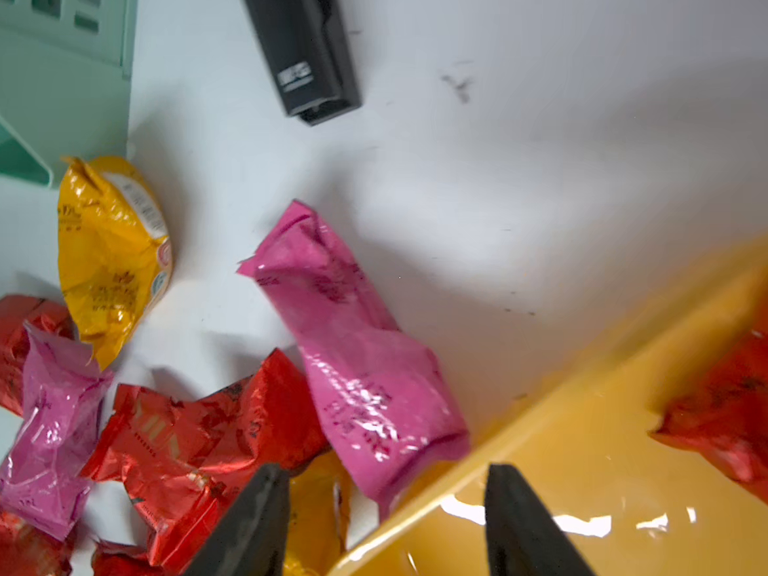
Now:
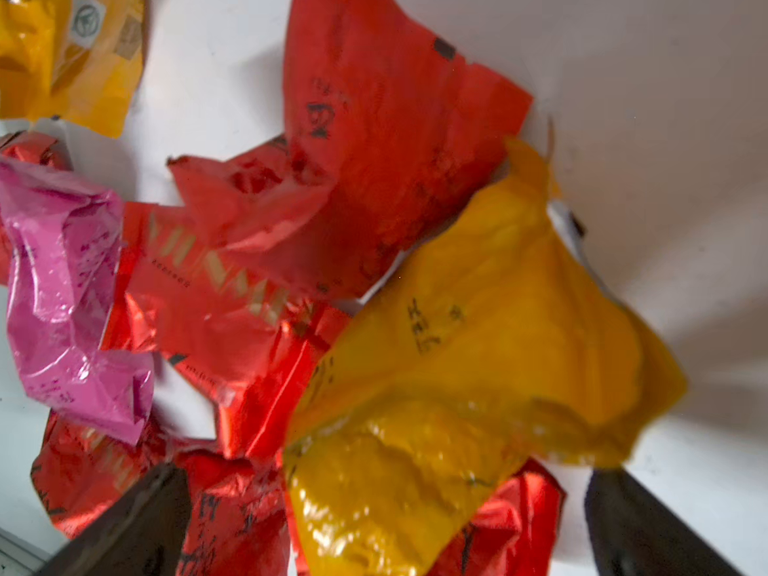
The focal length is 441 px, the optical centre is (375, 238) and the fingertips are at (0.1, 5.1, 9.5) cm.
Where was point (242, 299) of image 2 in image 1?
[186, 470]
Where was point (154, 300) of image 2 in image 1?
[131, 459]
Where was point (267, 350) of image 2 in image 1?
[192, 502]
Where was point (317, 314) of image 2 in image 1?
[226, 485]
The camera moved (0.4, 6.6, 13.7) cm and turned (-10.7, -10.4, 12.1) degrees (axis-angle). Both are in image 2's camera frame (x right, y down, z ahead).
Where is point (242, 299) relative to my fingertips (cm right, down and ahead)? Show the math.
In image 1: (186, 470)
Lens distortion: small, but non-square pixels can throw off triangulation
Depth: about 13.1 cm
Right of the camera = (x - centre x) * depth / focal length = (242 - 375) * 13.1 / 441 = -4.0 cm
Down from the camera = (y - centre y) * depth / focal length = (299 - 238) * 13.1 / 441 = 1.8 cm
From the fingertips = (right, down, depth) - fingertips = (-4.0, 1.8, 13.1) - (0.1, 5.1, 9.5) = (-4.1, -3.3, 3.6) cm
Between the fingers? no
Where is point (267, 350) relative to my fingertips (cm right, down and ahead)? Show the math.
In image 1: (192, 502)
Lens distortion: small, but non-square pixels can throw off triangulation
Depth: about 13.1 cm
Right of the camera: about -3.2 cm
Down from the camera: about 3.1 cm
From the fingertips = (right, down, depth) - fingertips = (-3.2, 3.1, 13.1) - (0.1, 5.1, 9.5) = (-3.3, -2.0, 3.6) cm
Between the fingers? no
